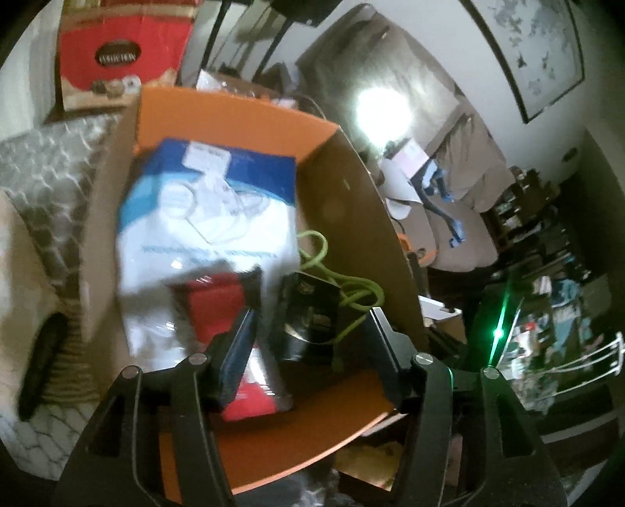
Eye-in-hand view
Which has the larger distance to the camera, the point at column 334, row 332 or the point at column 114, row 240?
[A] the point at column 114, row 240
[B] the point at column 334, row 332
[B]
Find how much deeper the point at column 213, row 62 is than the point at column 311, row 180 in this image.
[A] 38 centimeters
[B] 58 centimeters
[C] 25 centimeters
[A]
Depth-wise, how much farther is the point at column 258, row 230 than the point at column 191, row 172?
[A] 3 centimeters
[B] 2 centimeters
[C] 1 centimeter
[A]
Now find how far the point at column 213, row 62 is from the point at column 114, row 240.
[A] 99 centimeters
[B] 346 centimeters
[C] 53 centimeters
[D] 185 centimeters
[A]
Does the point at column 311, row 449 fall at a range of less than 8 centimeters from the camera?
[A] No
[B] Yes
[A]
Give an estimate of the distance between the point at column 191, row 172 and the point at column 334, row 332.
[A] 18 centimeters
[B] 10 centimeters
[A]
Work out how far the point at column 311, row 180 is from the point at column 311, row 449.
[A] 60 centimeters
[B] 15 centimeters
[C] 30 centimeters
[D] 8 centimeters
[C]
